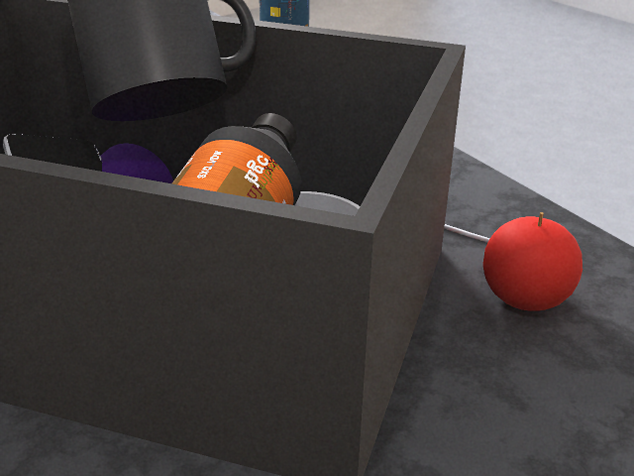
depth at the spot at (x=464, y=231) (m) ... 0.680
nearer to lens (the spot at (x=390, y=300) / the spot at (x=497, y=11)) ... spot at (x=390, y=300)
measured depth of the spot at (x=351, y=195) (m) ... 0.649
